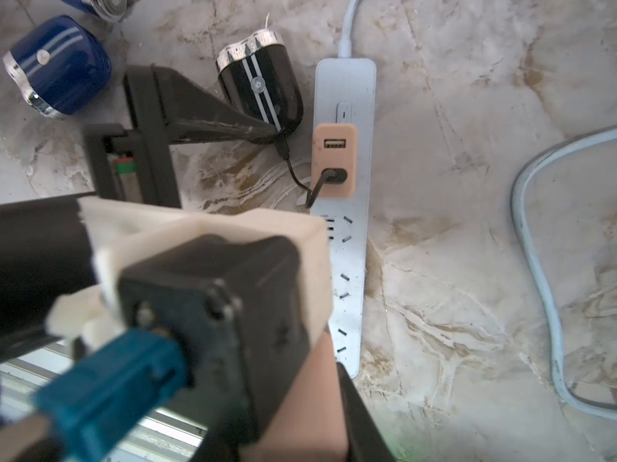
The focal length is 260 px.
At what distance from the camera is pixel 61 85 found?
18.9 centimetres

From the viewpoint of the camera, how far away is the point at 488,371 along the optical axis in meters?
0.240

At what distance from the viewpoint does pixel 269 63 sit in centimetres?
18.3

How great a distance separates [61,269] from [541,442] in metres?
0.374

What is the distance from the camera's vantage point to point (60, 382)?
0.138ft

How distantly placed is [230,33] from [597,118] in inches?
11.79

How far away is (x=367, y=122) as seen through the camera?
0.625 feet

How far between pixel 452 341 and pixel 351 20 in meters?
0.263

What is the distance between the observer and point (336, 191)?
151mm

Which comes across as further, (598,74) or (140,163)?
(598,74)

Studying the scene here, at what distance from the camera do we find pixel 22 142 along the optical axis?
8.73 inches

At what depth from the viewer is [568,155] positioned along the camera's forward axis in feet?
0.720

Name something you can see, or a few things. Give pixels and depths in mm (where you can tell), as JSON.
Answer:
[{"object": "electric shaver", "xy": [261, 96], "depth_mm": 186}, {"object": "USB adapter", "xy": [334, 159], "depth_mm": 149}, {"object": "short cable", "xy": [297, 178]}]

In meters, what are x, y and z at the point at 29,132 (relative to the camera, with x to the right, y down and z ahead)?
(-0.258, -0.085, 0.221)

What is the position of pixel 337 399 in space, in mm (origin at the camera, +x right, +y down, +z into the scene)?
(7, 41, 68)

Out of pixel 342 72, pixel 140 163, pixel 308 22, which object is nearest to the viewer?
pixel 140 163

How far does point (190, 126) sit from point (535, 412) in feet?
1.128

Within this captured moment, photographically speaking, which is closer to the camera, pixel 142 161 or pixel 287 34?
pixel 142 161
